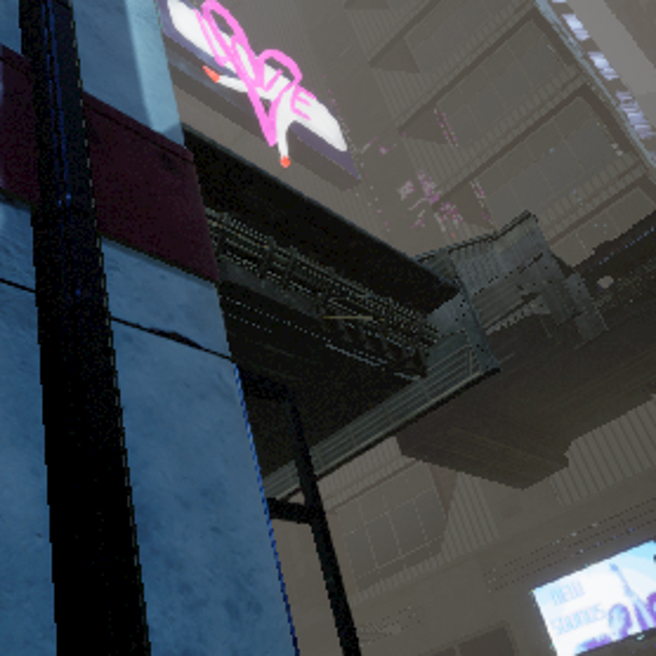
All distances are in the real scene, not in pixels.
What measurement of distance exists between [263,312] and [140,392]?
483cm

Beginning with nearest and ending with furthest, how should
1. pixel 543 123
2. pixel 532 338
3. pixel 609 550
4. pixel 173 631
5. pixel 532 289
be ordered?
pixel 173 631 → pixel 532 289 → pixel 532 338 → pixel 609 550 → pixel 543 123

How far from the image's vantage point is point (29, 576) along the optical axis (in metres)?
2.45

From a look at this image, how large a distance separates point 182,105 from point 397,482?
4601 centimetres

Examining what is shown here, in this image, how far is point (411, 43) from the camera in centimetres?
4561

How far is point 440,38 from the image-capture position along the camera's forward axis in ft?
145

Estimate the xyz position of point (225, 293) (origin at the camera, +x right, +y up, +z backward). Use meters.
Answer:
(-1.05, 0.32, -7.64)

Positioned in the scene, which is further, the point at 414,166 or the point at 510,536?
the point at 414,166

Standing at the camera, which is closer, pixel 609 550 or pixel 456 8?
pixel 609 550

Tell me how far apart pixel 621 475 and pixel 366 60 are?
2932cm

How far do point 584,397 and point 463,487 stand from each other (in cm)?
1549

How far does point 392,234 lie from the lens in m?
41.3

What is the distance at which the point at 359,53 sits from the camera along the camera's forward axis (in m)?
47.6

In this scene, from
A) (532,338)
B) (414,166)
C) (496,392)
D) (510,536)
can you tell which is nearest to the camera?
(532,338)

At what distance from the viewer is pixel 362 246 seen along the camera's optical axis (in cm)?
884

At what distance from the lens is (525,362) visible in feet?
55.8

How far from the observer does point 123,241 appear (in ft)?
12.6

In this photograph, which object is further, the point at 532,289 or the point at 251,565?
the point at 532,289

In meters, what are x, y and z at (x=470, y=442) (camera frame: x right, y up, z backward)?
(3.43, -2.84, -18.41)

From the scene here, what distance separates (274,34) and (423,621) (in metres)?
40.3

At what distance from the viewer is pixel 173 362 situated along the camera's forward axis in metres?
3.64

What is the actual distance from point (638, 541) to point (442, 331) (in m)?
22.1

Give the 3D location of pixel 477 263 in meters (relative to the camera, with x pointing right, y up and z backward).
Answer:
(2.86, 1.20, -14.90)
